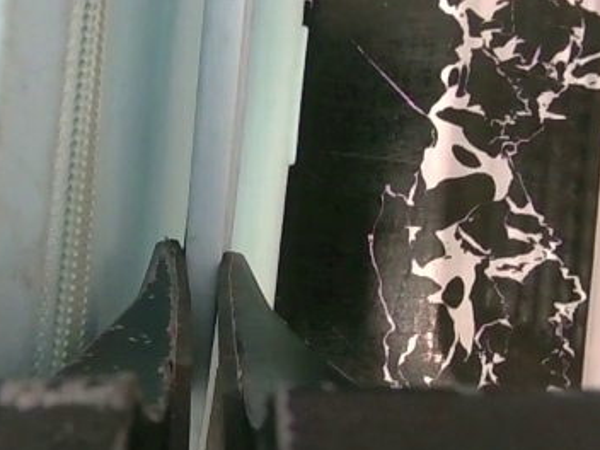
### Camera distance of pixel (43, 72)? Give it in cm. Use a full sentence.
The z-distance from the camera to pixel (43, 72) is 9.4cm.

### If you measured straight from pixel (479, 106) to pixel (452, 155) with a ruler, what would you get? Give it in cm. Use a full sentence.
The 3D distance between pixel (479, 106) and pixel (452, 155) comes to 1.8cm.

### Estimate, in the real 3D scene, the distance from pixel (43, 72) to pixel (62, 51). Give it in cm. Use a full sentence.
Taking depth into account, pixel (43, 72) and pixel (62, 51) are 0.6cm apart.

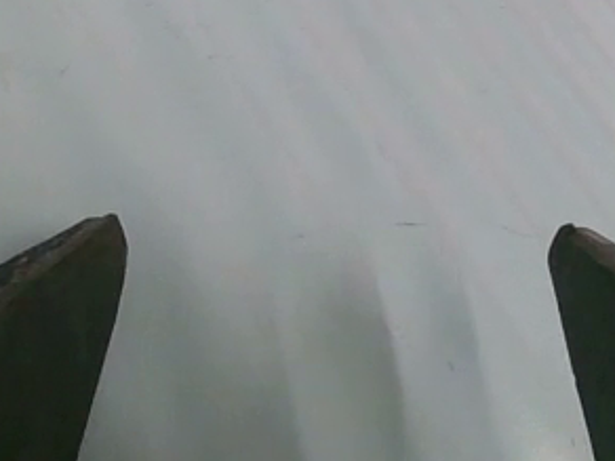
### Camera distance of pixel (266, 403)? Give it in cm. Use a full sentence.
The z-distance from the camera to pixel (266, 403) is 15.8cm.

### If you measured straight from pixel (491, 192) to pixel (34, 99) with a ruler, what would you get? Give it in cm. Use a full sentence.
The 3D distance between pixel (491, 192) and pixel (34, 99) comes to 11.5cm.

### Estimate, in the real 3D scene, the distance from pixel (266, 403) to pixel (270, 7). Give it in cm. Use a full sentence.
Taking depth into account, pixel (266, 403) and pixel (270, 7) are 10.0cm apart.

